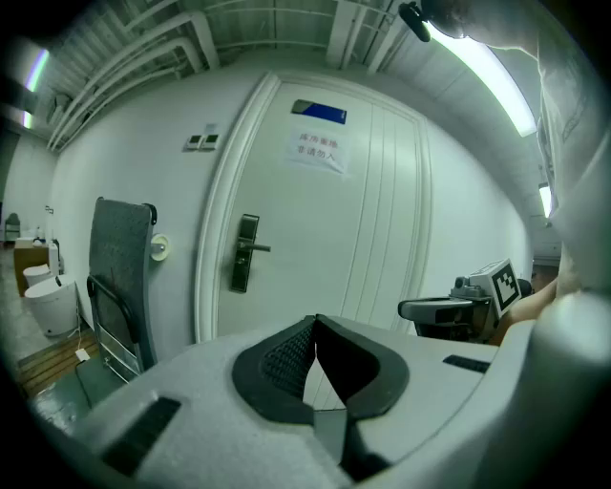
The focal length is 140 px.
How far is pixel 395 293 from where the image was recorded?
2.162ft

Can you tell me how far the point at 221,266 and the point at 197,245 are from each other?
0.505ft

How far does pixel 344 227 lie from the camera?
0.636 m

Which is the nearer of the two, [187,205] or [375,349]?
[375,349]

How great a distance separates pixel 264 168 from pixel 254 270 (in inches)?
18.31

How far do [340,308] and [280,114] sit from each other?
1033mm

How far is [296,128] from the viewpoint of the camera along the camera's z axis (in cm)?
61.0

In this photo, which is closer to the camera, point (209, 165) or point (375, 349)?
point (375, 349)

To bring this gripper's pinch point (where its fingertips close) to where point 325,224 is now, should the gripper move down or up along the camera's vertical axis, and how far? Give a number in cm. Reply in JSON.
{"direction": "up", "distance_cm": 14.3}

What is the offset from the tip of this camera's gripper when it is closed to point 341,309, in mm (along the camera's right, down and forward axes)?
(144, 252, 528)

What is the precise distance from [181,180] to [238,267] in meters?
0.548

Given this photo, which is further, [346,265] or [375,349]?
[346,265]

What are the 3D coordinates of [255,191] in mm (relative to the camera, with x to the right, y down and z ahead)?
(-238, -240, 600)

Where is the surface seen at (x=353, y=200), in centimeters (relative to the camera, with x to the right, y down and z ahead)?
(20.8, -21.0, 63.8)

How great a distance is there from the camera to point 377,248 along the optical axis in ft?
2.130

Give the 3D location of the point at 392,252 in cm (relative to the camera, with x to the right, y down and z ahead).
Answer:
(41.4, 3.7, 65.5)

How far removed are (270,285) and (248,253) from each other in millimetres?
167

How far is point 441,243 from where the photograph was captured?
66.7 centimetres

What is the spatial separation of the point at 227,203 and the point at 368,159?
2.346 ft

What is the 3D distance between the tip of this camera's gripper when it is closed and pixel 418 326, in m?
0.173

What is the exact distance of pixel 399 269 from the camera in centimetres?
65.9

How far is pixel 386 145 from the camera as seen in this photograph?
0.651 meters

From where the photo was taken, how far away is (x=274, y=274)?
2.007 feet

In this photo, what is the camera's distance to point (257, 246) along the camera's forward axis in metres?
0.539

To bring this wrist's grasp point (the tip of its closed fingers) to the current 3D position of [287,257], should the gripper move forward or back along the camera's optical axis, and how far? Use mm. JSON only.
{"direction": "forward", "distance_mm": 506}
